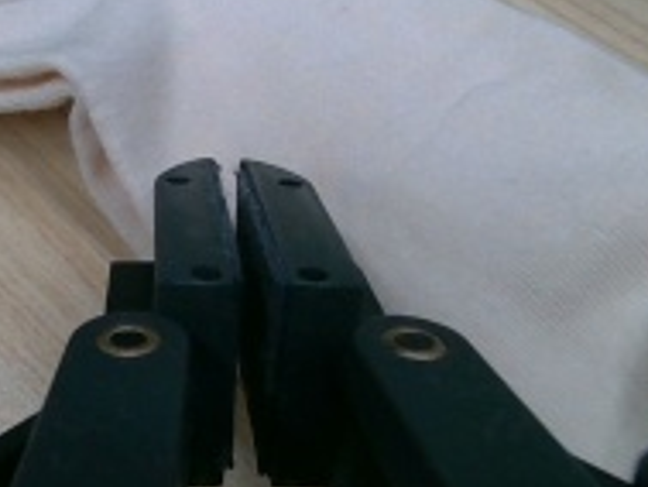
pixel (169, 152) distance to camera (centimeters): 10.6
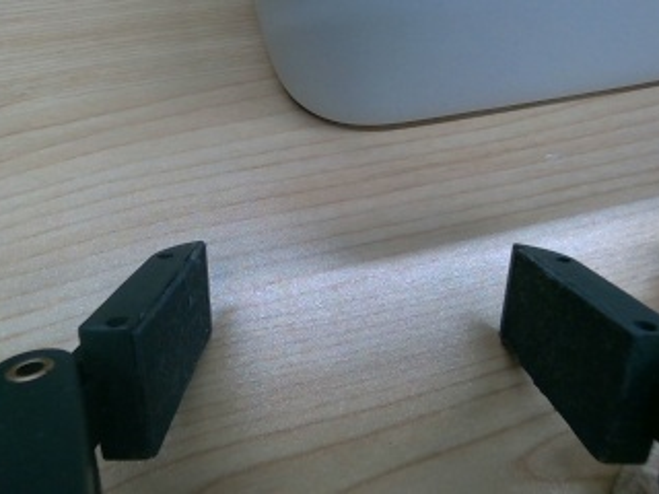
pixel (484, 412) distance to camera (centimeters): 9.9
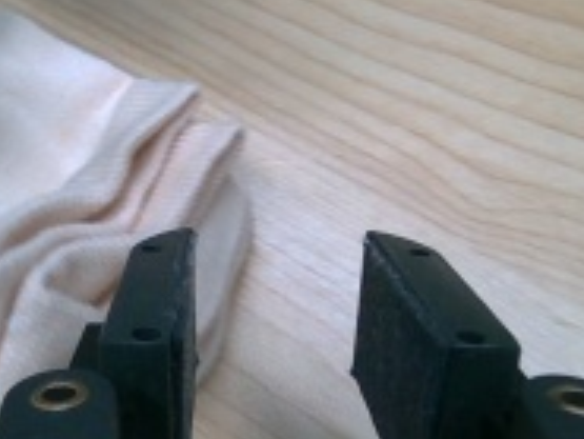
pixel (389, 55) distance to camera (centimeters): 17.8
